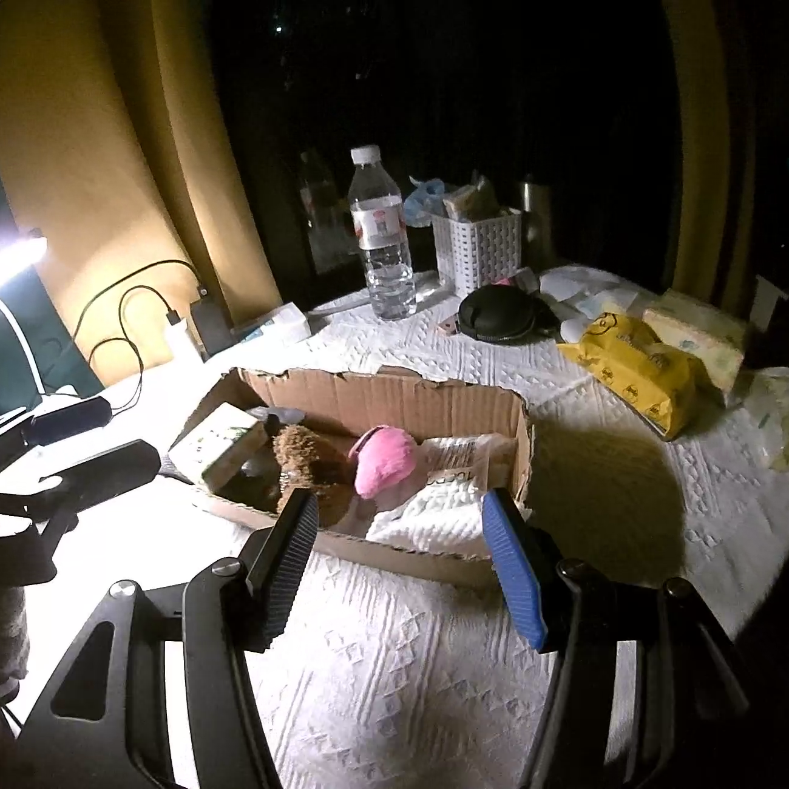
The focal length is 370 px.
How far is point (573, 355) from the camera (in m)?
0.332
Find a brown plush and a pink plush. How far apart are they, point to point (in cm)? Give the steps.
Brown plush: pixel (308, 459), depth ≈ 24.4 cm
Pink plush: pixel (386, 453), depth ≈ 24.6 cm
Offset in the image plane ≈ 5.2 cm
Depth offset = 24.6 - 24.4 = 0.2 cm
Straight-line distance = √(offset in the image plane² + depth offset²) = √(5.2² + 0.2²) = 5.2 cm
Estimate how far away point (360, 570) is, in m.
0.240
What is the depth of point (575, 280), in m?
0.432
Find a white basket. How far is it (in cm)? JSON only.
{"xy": [473, 253], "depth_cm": 44.3}
